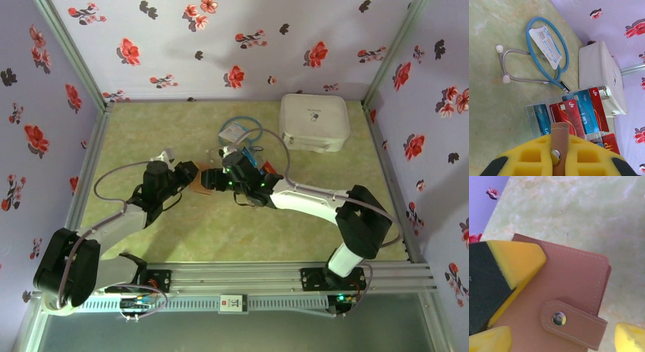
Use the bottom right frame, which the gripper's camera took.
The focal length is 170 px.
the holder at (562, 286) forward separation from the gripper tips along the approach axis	0.037 meters
